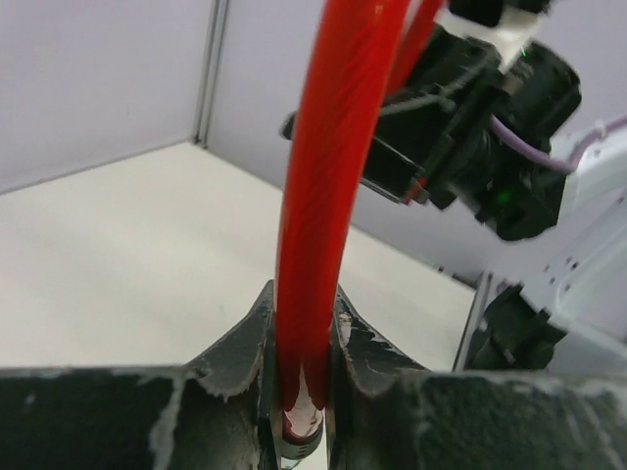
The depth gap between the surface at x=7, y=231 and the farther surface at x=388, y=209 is thirty-three centimetres.
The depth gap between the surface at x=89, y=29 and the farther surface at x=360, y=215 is twenty-seven centimetres.
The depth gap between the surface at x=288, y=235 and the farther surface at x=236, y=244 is sixty-two centimetres.
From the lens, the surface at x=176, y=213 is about seventy-three centimetres away.
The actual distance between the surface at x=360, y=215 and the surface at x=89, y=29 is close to sixty centimetres.
